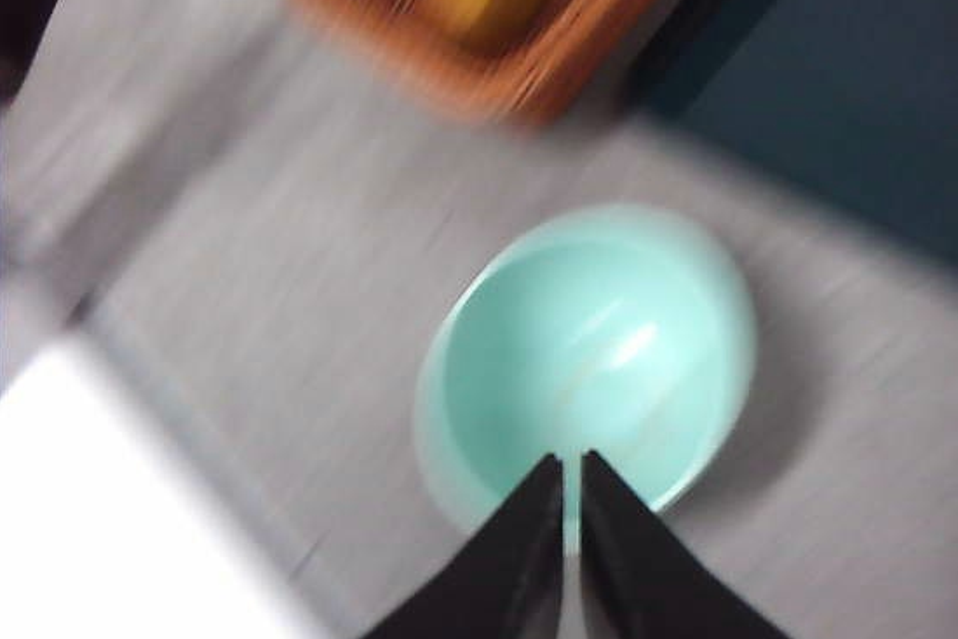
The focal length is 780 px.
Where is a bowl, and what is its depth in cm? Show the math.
Position in the image: (601, 336)
Edge pixels: (448, 515), (719, 244)
Apparent size = sqrt((719 - 448)**2 + (515 - 244)**2) = 383 px
Physical size ~ 16.8 cm
Depth = focal length * physical size / apparent size = 780 * 16.8 / 383 = 34.2 cm
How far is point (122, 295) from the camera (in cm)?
45.6
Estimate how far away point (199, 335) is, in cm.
42.6
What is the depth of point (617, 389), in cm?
33.9
